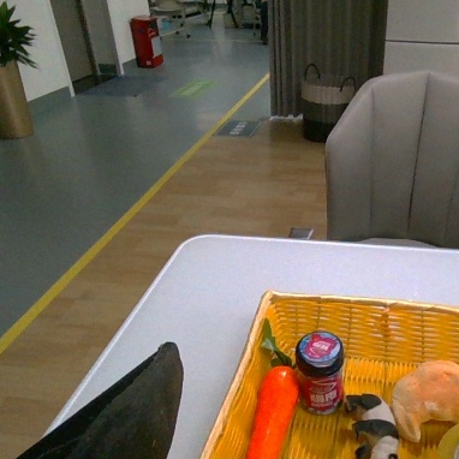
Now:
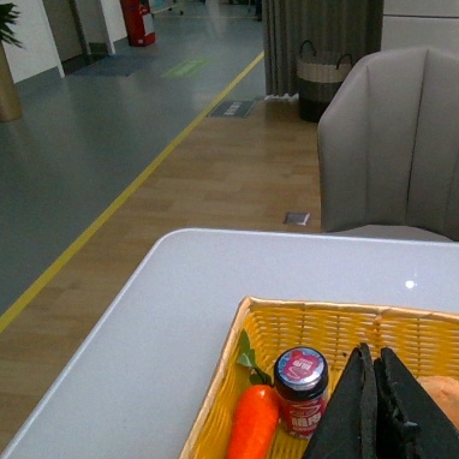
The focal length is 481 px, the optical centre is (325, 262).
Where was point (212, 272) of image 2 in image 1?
[230, 273]
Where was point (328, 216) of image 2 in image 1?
[334, 230]
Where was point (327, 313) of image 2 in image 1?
[340, 305]
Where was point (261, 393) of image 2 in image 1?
[282, 373]
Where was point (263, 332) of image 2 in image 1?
[283, 322]
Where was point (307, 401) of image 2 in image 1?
[325, 378]
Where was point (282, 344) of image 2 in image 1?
[300, 333]
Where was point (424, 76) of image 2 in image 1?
[426, 97]
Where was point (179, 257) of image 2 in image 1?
[200, 260]
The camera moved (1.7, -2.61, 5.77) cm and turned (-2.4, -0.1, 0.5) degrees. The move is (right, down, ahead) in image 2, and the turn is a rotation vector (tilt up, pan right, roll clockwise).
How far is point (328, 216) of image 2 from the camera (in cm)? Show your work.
Same point in image 1: (334, 230)
Lens distortion: small
With the camera's turn undone = (334, 230) rotated by (2.4, 0.1, -0.5) degrees = (335, 210)
Shift in x = 335 − 328 = 7 px, too small to triangulate
Depth ≈ 108.8 cm
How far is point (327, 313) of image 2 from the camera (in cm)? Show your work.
Same point in image 1: (340, 305)
Lens distortion: small
With the camera's turn undone = (340, 305) rotated by (2.4, 0.1, -0.5) degrees = (341, 285)
Shift in y = 285 − 313 = -28 px
Pixels from centre = 285 − 262 = 23 px
Depth = (focal length × move down − pixels from centre × move ahead) / shift = (481 × (-2.61) − 23 × 5.77) / (-28) = (-1255.41 − 132.71) / (-28) = -1388.12 / (-28) = 49.6 cm
